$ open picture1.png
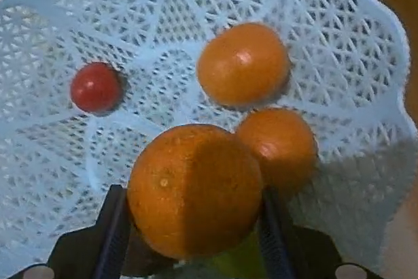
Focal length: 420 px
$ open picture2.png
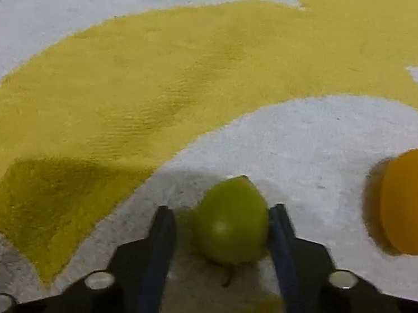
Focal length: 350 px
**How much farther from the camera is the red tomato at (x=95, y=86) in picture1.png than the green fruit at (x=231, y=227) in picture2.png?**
9.9 centimeters.

